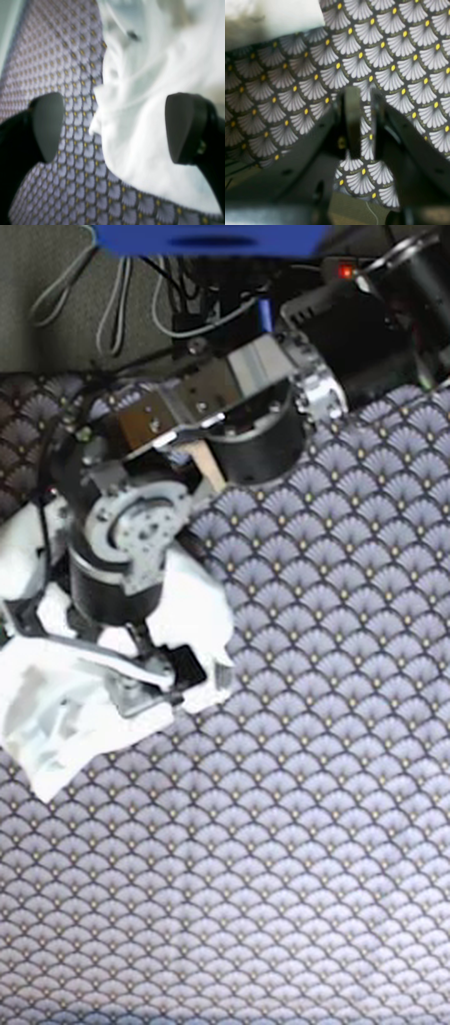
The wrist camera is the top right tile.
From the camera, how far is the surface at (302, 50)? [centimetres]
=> 20.0 cm
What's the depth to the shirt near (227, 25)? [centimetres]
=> 16.9 cm
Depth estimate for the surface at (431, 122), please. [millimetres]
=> 173 mm
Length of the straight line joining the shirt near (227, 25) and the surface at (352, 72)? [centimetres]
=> 12.0 cm
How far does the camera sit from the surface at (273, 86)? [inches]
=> 8.1 in
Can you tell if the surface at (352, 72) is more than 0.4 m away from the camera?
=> no
